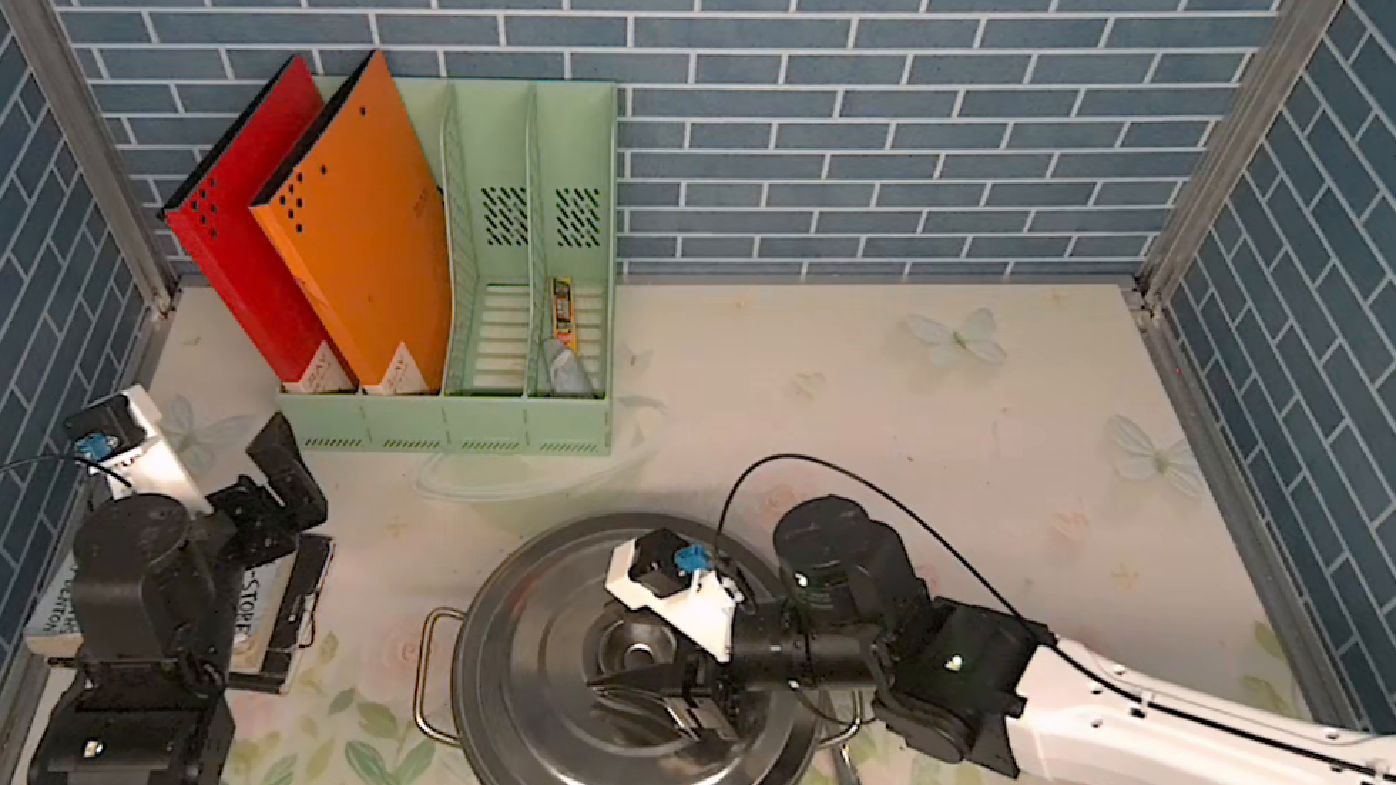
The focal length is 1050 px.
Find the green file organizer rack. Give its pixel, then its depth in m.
(532, 312), 1.163 m
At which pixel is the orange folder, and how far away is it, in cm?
(351, 220), 91.7 cm
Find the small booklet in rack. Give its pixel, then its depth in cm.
(569, 375), 111.9 cm
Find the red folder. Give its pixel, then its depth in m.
(214, 218), 0.887 m
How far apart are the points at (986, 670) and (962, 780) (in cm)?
35.5
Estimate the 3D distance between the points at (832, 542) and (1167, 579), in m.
0.576
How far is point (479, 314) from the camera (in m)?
1.192
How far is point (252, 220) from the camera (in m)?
0.865
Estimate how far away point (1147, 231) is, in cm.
122.7
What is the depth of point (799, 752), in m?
0.712
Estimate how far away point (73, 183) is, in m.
1.091
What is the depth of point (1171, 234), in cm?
120.5
